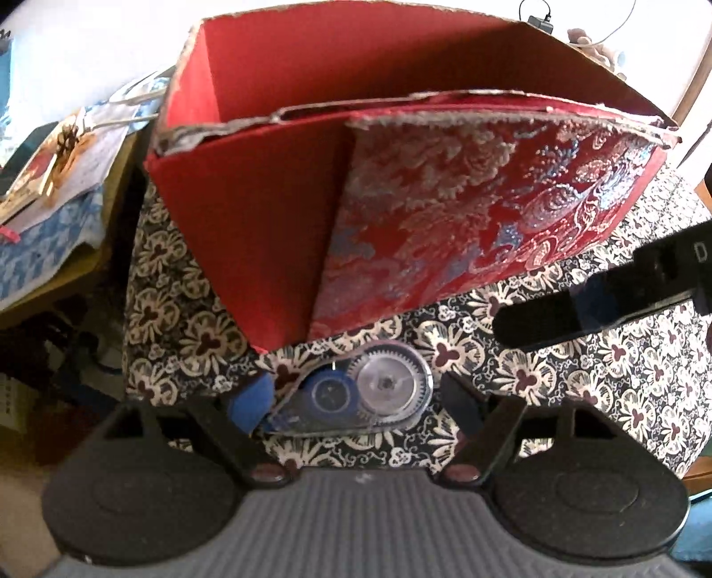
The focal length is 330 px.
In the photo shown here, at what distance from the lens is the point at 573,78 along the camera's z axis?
0.627ft

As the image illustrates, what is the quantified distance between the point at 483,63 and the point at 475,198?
0.23 metres

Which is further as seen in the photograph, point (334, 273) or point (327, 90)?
point (327, 90)

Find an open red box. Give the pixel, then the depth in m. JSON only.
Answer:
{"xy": [401, 191], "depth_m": 0.098}

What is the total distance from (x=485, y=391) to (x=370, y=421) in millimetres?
66

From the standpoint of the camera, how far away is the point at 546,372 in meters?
0.17

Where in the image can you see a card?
[58,165]

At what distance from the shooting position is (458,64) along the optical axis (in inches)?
9.29

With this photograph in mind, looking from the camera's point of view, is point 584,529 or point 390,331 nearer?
point 584,529

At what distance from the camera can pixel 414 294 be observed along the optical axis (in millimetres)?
169

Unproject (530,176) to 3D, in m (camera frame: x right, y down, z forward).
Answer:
(0.064, -0.047, 0.112)

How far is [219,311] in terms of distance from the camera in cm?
17.9

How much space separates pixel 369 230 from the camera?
11.0 cm

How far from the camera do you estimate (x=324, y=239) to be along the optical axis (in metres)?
0.11

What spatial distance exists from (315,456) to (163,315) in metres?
0.12

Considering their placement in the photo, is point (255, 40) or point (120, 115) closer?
point (255, 40)

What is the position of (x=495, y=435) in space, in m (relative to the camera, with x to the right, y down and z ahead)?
(0.032, 0.034, 0.072)

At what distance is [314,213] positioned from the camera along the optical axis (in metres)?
0.10

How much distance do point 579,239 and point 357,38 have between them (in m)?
0.22

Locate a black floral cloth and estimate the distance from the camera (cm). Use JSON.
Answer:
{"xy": [579, 378], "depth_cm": 17.0}
